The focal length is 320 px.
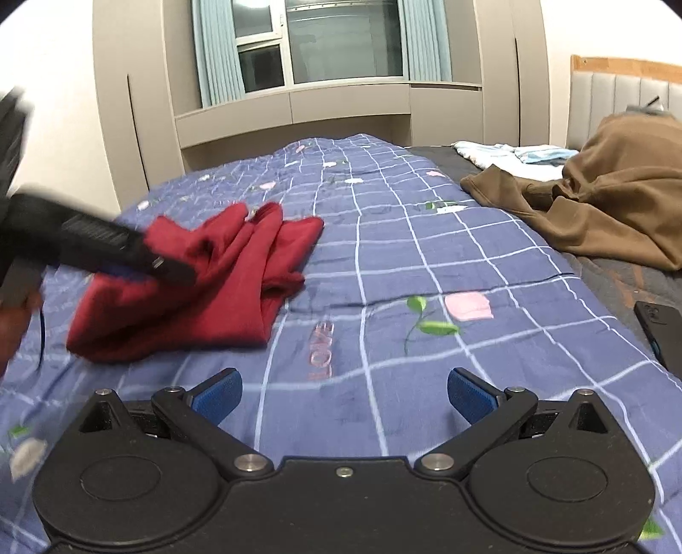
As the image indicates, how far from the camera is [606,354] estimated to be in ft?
0.54

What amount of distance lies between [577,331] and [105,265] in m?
0.31

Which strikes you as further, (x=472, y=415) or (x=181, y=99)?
(x=181, y=99)

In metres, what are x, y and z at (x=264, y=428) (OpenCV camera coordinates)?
(-0.046, 0.077, 0.167)

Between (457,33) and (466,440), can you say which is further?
(457,33)

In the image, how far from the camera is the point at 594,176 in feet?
1.61

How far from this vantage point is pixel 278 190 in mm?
663

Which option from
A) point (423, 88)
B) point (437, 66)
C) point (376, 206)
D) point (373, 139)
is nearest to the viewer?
point (376, 206)

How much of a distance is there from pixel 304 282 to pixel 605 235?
0.44 meters

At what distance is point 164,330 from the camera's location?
0.757 ft

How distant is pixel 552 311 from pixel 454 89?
1.81 metres

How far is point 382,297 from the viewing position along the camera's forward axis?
10.62 inches

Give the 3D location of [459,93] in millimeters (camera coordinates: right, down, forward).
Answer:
(664, -1168, 1508)

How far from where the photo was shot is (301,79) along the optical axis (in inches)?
78.88

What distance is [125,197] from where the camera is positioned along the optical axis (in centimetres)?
163.3

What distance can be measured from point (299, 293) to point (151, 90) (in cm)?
191.0

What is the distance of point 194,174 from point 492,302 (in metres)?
1.25

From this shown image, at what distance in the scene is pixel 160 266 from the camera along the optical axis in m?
0.16

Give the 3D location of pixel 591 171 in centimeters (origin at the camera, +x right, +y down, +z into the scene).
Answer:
(53.0, -26.5, 49.7)

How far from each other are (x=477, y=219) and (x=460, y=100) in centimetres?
163.0

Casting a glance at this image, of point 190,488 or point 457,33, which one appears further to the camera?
point 457,33

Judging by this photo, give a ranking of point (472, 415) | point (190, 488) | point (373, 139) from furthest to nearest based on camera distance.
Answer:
point (373, 139), point (472, 415), point (190, 488)

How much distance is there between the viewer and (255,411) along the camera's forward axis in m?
0.18
